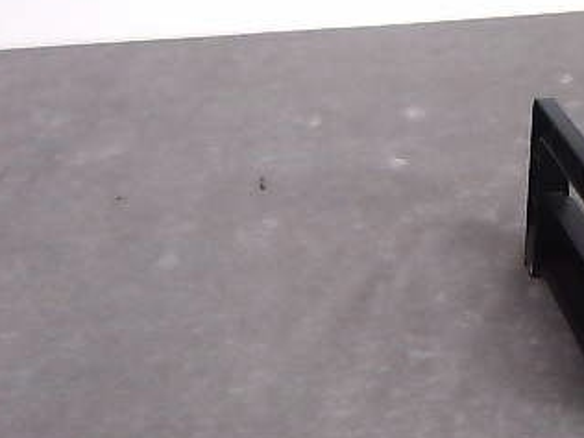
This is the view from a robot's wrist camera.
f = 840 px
Prompt: Distance of point [222, 244] from the lens? Reply in plain English.
Response: It's 41.9 centimetres away.

Prompt: Looking at this photo, what's the depth of point [571, 172]? Reply in plain English.
Response: Depth: 29.8 centimetres.

Prompt: what's the real distance point [571, 172] to point [222, 244]
Reply in plain English.
Response: 18.4 centimetres or so.

Prompt: Not the pixel distance, the real one: how far is point [128, 2] from point [219, 178]? Reply in plain English.
Response: Close to 28.5 centimetres.

Prompt: Tell me how far into the scene point [230, 6] sits, measured from the camera. Reply in plain English.
Response: Somewhere near 70.9 centimetres.

Prompt: I need to know if point [219, 178] is closer than 33 centimetres to the camera. (Y/N)
Response: N

Prompt: Point [117, 174] and point [128, 2]: which of them is farther from the lens? Reply in plain English.
Response: Point [128, 2] is further away.

